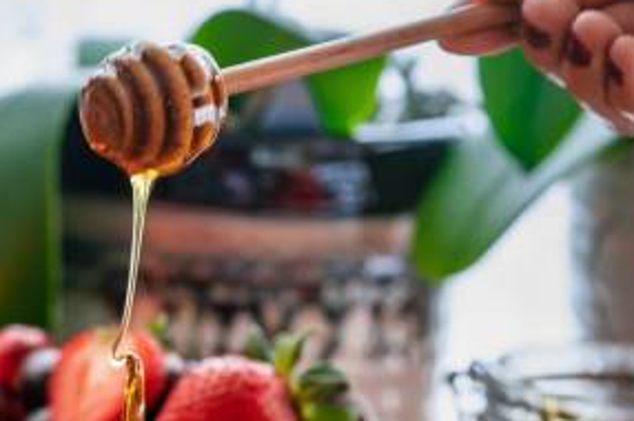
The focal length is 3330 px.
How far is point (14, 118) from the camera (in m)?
1.12
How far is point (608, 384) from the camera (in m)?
0.99
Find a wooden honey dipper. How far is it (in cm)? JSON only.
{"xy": [196, 91], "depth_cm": 75.5}
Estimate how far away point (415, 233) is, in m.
1.12
